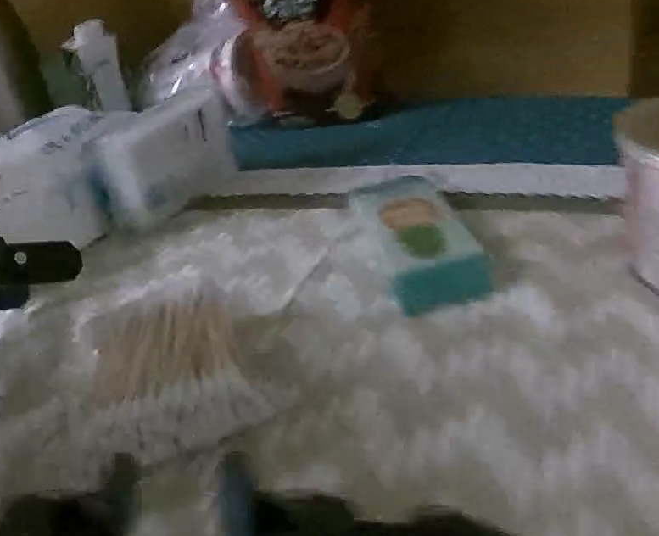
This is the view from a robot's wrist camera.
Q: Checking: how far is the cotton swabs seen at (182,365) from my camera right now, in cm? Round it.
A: 23 cm.
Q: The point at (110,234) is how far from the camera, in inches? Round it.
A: 14 in.
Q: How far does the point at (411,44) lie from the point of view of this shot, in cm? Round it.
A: 54 cm.
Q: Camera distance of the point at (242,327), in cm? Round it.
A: 25 cm.
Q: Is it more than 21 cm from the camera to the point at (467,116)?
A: Yep.
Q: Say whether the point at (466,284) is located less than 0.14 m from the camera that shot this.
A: Nope.
